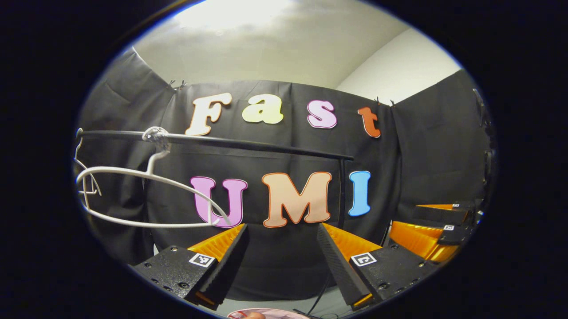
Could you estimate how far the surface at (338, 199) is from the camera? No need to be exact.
It's about 63 cm away.
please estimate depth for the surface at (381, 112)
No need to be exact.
72 cm.
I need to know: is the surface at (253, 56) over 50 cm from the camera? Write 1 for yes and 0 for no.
1
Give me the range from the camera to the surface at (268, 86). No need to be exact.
Somewhere near 67 cm.
